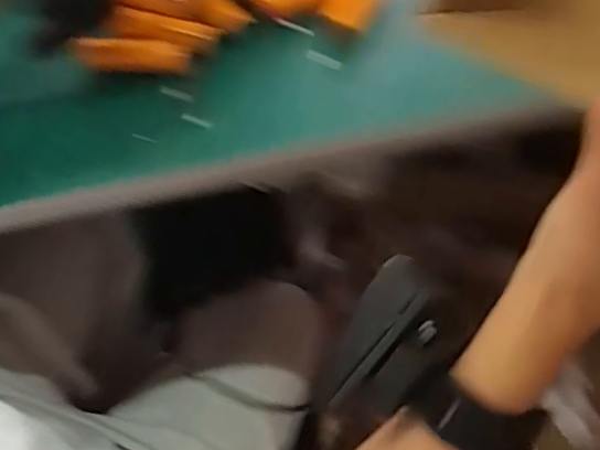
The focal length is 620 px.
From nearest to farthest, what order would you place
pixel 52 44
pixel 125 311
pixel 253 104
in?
1. pixel 52 44
2. pixel 253 104
3. pixel 125 311

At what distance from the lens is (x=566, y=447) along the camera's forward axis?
77.2 centimetres

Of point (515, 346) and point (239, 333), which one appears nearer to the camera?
point (515, 346)

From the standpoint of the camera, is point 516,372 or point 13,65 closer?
point 516,372

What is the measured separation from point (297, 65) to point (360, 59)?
0.05m

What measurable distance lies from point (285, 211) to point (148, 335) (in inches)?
15.04

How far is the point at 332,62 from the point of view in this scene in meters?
0.46

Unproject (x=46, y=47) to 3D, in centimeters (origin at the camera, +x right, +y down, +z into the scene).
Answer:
(-16.4, -11.5, 40.3)

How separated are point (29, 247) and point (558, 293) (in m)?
0.43

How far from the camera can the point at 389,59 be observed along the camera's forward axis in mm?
448

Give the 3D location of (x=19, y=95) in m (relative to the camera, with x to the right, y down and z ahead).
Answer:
(-0.198, -0.091, 0.437)

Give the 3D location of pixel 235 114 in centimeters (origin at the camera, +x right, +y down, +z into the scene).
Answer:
(-5.3, -9.0, 50.5)

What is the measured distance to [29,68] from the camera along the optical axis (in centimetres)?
43.5

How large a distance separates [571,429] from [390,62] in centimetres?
56.9

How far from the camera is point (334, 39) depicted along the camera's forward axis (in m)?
0.45

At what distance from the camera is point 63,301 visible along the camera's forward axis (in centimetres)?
59.6

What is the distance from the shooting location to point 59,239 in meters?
0.56

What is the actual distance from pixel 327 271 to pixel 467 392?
1.825 feet

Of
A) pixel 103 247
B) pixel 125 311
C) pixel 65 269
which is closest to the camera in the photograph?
pixel 65 269

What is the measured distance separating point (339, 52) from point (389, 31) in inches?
1.55

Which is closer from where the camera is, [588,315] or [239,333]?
[588,315]

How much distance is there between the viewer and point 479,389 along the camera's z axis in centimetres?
24.8

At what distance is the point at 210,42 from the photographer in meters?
0.45
